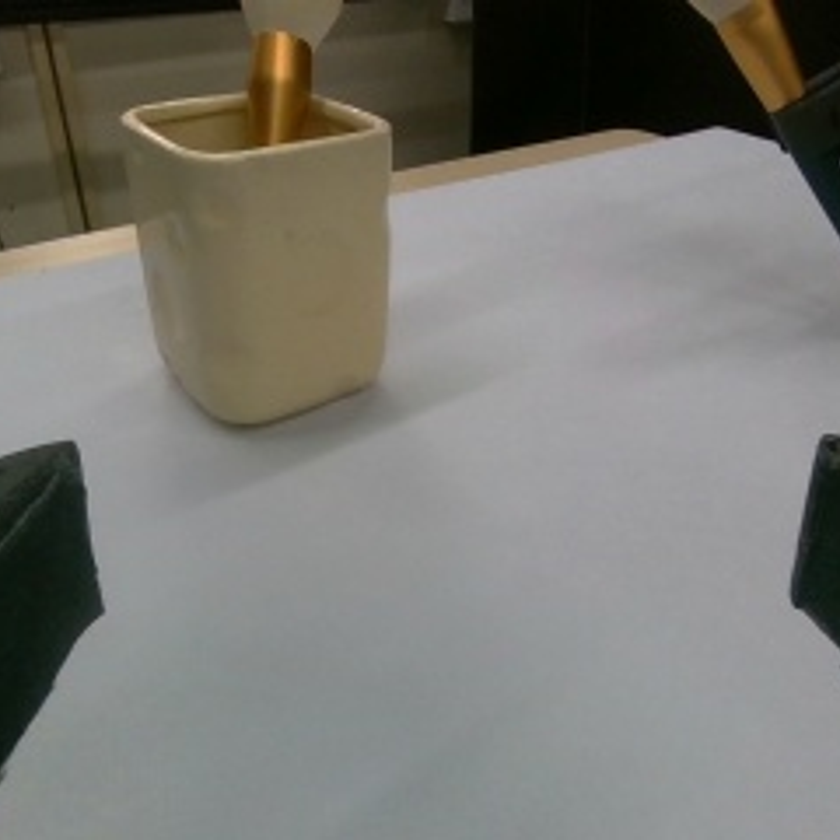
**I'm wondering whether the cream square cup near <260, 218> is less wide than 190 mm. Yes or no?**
yes

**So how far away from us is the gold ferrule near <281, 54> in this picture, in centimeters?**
Somewhere near 28.6 cm.

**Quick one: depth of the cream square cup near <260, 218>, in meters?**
Looks like 0.250 m.

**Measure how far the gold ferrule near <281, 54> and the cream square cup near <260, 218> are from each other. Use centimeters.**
Roughly 8.1 cm in a straight line.

